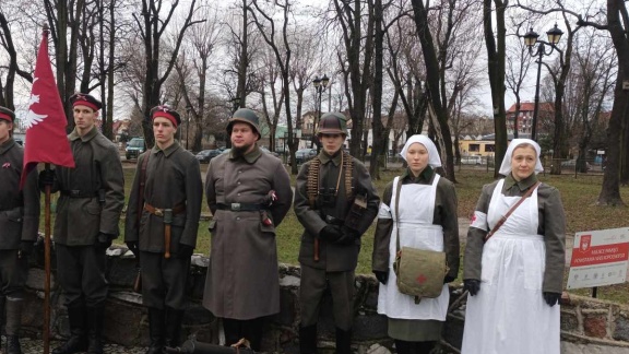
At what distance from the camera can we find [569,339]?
4711mm

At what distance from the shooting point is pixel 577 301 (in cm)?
471

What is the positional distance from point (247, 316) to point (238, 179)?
0.94 metres

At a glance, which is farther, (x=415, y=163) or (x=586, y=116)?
(x=586, y=116)

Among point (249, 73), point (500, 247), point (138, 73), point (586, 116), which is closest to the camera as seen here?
point (500, 247)

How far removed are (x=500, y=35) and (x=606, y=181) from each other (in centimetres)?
441

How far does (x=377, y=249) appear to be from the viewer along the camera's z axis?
476 cm

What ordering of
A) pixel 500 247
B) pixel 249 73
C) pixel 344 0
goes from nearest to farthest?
pixel 500 247, pixel 344 0, pixel 249 73

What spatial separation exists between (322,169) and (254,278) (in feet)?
2.95

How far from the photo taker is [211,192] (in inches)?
190

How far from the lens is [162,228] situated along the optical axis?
189 inches

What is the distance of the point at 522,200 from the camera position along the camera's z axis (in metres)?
4.52

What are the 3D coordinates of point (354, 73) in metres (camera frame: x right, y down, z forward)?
(1.24, -3.27, 22.30)

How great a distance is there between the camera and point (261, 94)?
4333 cm

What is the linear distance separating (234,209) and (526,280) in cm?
195

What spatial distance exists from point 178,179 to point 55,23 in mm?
20008

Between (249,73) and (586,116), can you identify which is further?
(586,116)

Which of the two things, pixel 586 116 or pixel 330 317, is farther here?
pixel 586 116

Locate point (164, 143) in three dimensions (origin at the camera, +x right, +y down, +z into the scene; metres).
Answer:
(-1.11, -0.25, 4.98)

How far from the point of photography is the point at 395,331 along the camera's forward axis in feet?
15.3

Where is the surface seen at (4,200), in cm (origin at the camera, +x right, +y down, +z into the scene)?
(-233, 17, 494)

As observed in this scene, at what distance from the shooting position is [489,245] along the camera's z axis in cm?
458

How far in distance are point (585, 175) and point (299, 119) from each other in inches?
698
